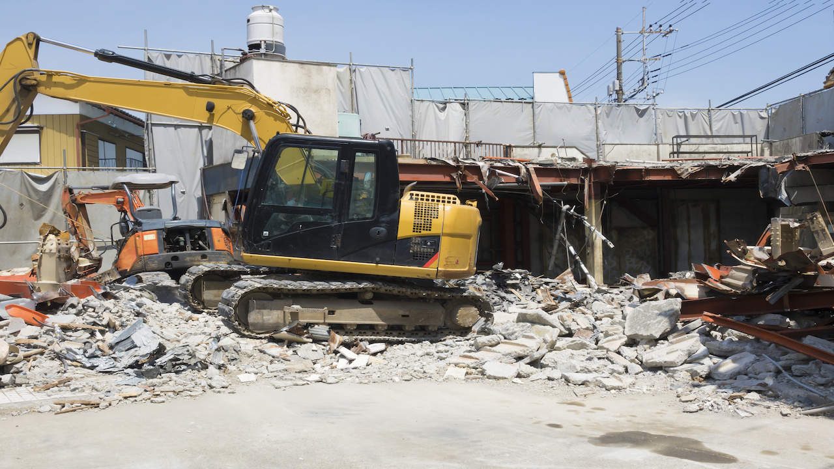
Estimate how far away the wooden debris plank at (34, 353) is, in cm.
673.0
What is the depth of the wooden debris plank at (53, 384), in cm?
607.4
